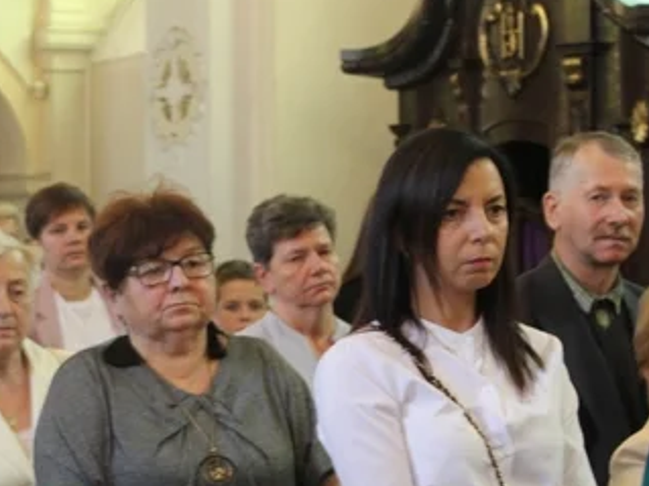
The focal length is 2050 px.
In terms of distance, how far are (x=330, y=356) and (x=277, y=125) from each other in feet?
25.6

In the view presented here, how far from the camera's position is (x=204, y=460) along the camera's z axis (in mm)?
3644

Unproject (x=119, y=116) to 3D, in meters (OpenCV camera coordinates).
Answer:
(-1.51, -0.92, 15.02)

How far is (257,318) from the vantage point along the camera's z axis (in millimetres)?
6107

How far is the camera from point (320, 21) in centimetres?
1118

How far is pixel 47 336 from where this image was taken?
6517mm

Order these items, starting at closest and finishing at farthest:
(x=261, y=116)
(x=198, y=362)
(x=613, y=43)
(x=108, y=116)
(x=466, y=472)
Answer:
(x=466, y=472), (x=198, y=362), (x=613, y=43), (x=261, y=116), (x=108, y=116)

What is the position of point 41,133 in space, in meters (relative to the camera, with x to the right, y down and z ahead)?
(-2.12, -0.82, 15.34)

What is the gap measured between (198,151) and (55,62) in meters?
4.28

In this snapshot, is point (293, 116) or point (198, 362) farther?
point (293, 116)

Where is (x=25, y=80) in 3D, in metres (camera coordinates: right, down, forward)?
(-2.24, -1.22, 15.36)

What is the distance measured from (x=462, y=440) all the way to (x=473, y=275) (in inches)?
10.5

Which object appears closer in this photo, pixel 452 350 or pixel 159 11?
pixel 452 350

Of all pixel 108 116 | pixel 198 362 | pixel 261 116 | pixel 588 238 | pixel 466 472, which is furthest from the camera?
pixel 108 116

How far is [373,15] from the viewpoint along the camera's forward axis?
11392 mm

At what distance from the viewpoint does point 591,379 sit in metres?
4.44

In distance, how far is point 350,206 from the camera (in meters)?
11.4

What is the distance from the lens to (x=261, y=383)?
12.4 ft

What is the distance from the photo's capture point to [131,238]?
3742 millimetres

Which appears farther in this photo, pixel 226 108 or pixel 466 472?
pixel 226 108

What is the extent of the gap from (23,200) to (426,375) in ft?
40.1

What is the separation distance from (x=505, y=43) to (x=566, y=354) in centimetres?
473

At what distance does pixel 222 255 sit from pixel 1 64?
14.2ft
